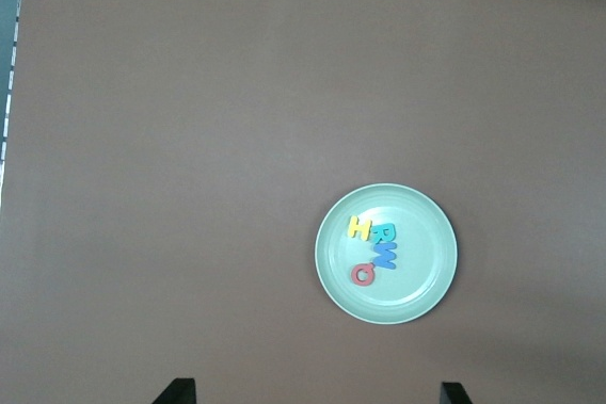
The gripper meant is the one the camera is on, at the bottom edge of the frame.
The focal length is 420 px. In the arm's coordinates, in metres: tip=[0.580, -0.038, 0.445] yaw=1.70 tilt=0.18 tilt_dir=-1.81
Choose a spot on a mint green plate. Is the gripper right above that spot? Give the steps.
Mint green plate: pixel (403, 292)
Going straight down, the gripper lands at: (388, 280)
Offset right in the image ~ 0.022 m
Offset up in the image ~ -0.017 m
Image right, in the arm's axes = (cos(yaw), sin(yaw)) = (cos(1.70), sin(1.70)) = (-0.129, 0.992)
Image up, in the arm's axes = (-sin(yaw), cos(yaw)) = (-0.992, -0.129)
Move = offset right * image right + offset up * image up = 0.022 * (-0.129, 0.992) + (-0.017) * (-0.992, -0.129) = (0.014, 0.024) m
Goal = tip + move = (0.580, -0.038) + (0.014, 0.024) = (0.594, -0.014) m
Length of the move = sqrt(0.014**2 + 0.024**2) = 0.028 m
Lined up (within 0.02 m)? 0.028 >= 0.02, so no
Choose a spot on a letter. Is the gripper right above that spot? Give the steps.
Letter: pixel (366, 269)
Going straight down, the gripper lands at: (388, 280)
Offset right in the image ~ -0.032 m
Offset up in the image ~ 0.017 m
Image right, in the arm's axes = (cos(yaw), sin(yaw)) = (cos(1.70), sin(1.70)) = (-0.129, 0.992)
Image up, in the arm's axes = (-sin(yaw), cos(yaw)) = (-0.992, -0.129)
Move = offset right * image right + offset up * image up = -0.032 * (-0.129, 0.992) + 0.017 * (-0.992, -0.129) = (-0.013, -0.034) m
Goal = tip + move = (0.580, -0.038) + (-0.013, -0.034) = (0.567, -0.072) m
Length of the move = sqrt((-0.013)**2 + (-0.034)**2) = 0.036 m
Lined up (within 0.02 m)? 0.036 >= 0.02, so no
